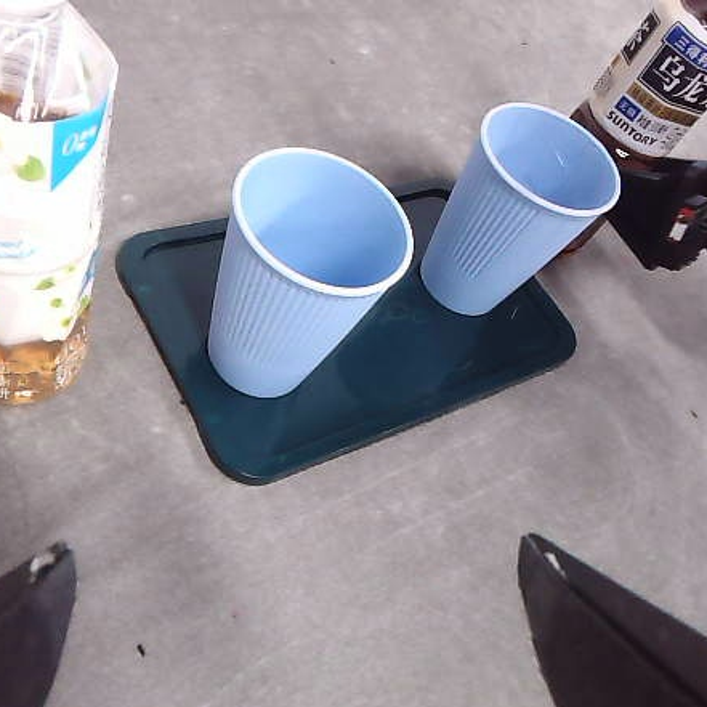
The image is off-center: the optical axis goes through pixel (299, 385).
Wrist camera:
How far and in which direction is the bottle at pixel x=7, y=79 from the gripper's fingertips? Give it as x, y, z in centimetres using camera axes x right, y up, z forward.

(-8.7, 12.0, 9.3)

